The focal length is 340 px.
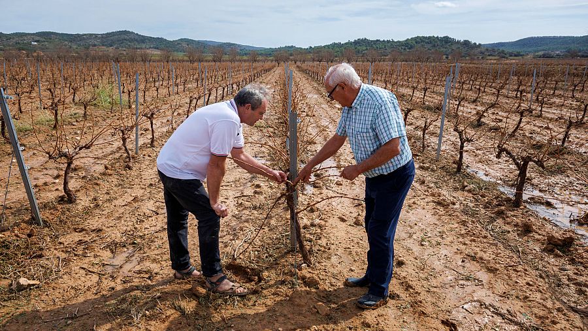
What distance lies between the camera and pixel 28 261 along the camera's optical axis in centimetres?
293

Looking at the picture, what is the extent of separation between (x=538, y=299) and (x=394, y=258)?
1082 mm

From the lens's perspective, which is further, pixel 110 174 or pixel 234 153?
pixel 110 174

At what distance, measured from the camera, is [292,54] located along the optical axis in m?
76.5

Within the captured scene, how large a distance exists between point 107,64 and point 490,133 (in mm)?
33864

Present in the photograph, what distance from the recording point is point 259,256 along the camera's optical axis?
10.1 ft

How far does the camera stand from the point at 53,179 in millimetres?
4918

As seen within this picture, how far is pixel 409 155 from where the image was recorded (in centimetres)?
226

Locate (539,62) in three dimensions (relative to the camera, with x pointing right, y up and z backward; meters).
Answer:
(27.93, 11.72, -38.72)

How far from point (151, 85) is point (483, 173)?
62.9 ft

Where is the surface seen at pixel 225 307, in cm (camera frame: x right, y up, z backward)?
(-49, -102, -243)

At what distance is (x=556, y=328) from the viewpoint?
2.29 meters

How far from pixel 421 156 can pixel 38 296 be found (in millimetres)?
6029

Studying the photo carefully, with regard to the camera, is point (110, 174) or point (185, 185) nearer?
point (185, 185)

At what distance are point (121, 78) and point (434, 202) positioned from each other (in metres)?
20.8

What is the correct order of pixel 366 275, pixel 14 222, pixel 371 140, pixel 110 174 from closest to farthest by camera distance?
pixel 371 140 → pixel 366 275 → pixel 14 222 → pixel 110 174

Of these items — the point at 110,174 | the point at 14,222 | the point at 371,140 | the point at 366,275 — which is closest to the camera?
the point at 371,140

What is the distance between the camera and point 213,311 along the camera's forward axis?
240 centimetres

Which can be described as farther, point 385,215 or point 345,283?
point 345,283

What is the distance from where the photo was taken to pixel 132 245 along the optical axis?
10.8 ft

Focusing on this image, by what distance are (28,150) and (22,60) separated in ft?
93.4

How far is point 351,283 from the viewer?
2705mm

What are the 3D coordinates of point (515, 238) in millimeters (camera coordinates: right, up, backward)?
(2292, -758, -3533)
